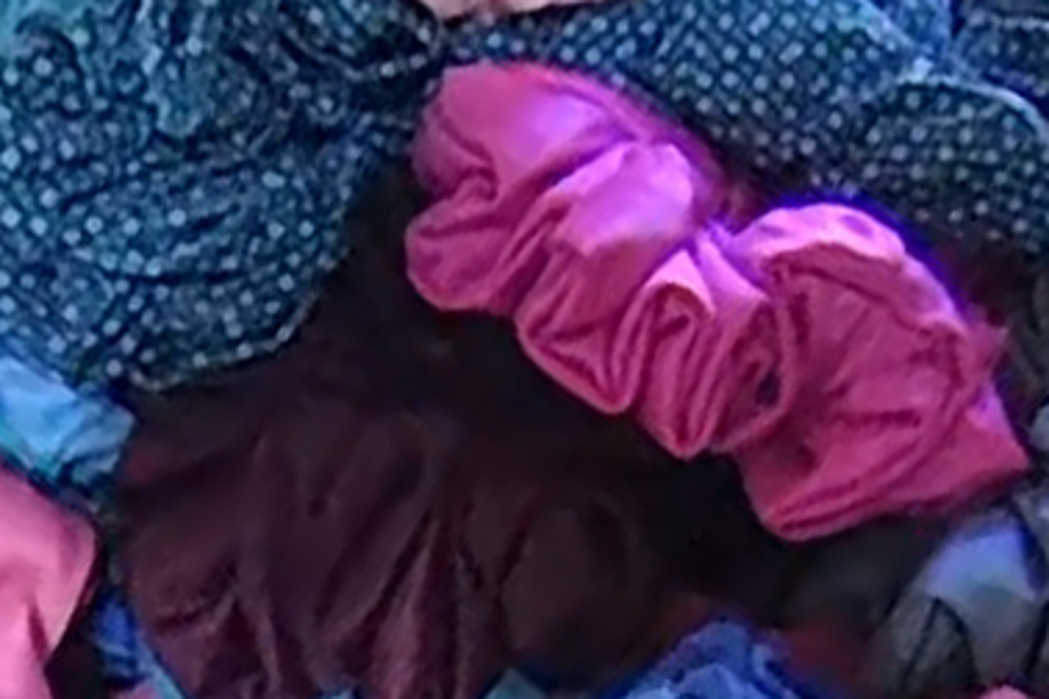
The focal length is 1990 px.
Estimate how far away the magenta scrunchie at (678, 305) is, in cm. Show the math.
Opposite edges: (429, 103), (1004, 487)
Physical size ≈ 13.3 cm
Size in pixels = sqrt((1004 - 429)^2 + (487 - 103)^2) = 691 px
Distance = focal length * physical size / size in pixels = 1990 * 13.3 / 691 = 38.3 cm
